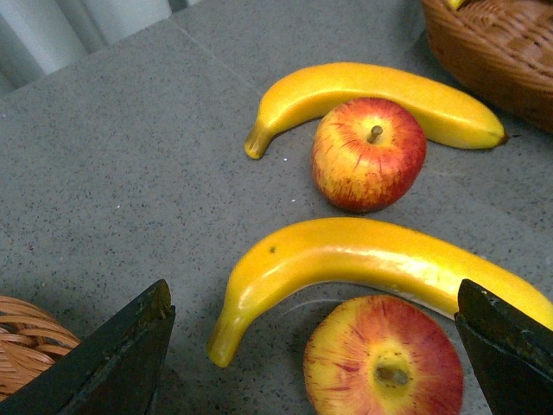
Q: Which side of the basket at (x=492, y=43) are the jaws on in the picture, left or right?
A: Left
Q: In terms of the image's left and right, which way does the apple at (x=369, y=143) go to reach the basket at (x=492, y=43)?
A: Right
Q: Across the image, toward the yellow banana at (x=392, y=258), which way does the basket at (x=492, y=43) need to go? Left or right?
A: Left
